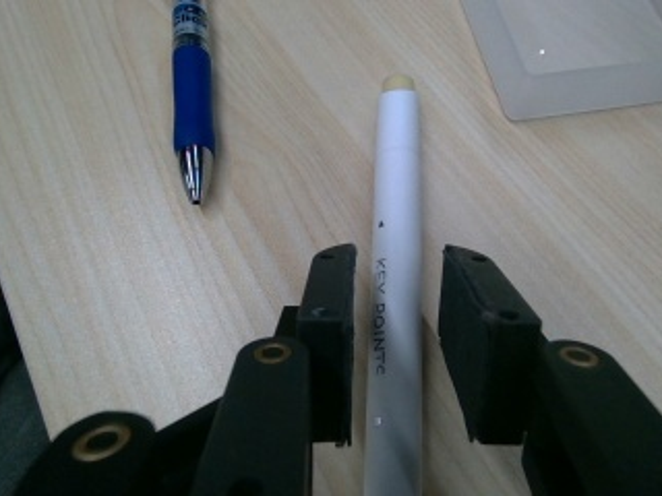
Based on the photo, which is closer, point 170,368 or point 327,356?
point 327,356

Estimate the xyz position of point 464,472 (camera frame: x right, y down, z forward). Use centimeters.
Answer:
(3.0, 5.1, 10.0)

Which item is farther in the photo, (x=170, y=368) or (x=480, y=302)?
(x=170, y=368)

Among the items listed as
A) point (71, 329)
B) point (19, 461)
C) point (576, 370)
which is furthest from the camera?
point (19, 461)

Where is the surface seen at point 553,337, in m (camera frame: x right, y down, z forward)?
(0.057, 0.023, 0.111)

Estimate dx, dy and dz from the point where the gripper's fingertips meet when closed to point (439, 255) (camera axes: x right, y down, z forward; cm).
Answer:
(1.4, -0.7, 0.6)

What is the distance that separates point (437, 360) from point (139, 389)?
0.237 ft

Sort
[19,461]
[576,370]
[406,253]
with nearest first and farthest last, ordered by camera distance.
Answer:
1. [576,370]
2. [406,253]
3. [19,461]

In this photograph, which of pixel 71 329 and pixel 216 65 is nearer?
pixel 71 329

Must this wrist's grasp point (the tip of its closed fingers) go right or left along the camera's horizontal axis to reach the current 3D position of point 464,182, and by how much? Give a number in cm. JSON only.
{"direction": "right", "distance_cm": 2.5}

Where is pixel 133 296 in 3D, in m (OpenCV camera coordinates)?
(-0.052, 0.013, 0.121)

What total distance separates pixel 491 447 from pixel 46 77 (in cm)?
17.6

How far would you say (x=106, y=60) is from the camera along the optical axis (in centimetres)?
15.6

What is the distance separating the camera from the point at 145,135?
14.3cm

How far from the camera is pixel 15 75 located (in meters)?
0.155

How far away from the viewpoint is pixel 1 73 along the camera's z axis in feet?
0.511

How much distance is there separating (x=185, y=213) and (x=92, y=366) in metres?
0.046

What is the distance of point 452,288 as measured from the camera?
0.086 meters

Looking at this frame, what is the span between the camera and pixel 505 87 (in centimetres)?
13.4

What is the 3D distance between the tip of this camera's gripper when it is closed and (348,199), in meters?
0.031

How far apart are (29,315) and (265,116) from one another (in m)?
0.086

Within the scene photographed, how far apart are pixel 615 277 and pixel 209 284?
0.357 ft

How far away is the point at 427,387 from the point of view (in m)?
0.101

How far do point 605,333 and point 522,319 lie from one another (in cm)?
6.1

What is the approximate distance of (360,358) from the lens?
9.7 centimetres

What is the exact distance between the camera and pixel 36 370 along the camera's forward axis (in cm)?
11.5

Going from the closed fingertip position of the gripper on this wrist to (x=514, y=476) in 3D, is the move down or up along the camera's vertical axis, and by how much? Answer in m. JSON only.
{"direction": "down", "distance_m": 0.043}
